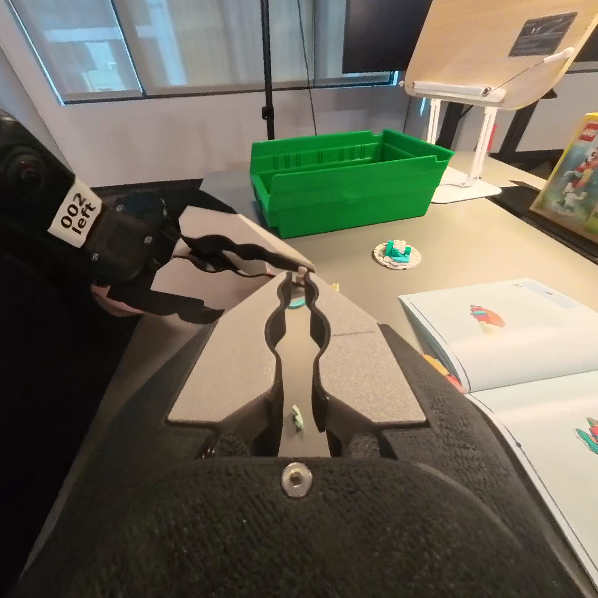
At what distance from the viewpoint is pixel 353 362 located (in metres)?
0.080

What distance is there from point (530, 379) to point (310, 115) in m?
2.929

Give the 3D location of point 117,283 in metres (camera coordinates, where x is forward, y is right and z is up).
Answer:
(0.173, -0.120, 0.011)

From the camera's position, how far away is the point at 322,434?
0.664 ft

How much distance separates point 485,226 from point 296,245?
314 mm

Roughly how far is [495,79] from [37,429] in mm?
700

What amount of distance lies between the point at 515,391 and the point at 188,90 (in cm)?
309.0

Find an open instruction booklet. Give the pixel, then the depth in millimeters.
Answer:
[511,330], 254 millimeters

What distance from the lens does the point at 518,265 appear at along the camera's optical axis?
0.351 meters

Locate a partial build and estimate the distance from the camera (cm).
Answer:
(396, 252), 35.5 cm

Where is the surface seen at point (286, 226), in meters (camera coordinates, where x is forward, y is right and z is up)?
(0.405, -0.020, 0.113)

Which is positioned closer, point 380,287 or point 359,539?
point 359,539

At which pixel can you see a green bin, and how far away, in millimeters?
[345,184], 378 millimeters

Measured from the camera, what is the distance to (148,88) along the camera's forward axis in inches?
90.21

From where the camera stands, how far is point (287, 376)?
241 millimetres

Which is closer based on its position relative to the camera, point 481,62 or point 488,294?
point 488,294

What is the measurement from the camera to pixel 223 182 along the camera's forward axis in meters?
0.636

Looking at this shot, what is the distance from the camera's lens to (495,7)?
40.9cm

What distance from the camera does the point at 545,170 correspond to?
62.97 inches

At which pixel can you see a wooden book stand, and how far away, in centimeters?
(494, 36), 41.2 centimeters

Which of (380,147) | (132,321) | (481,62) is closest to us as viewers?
(132,321)
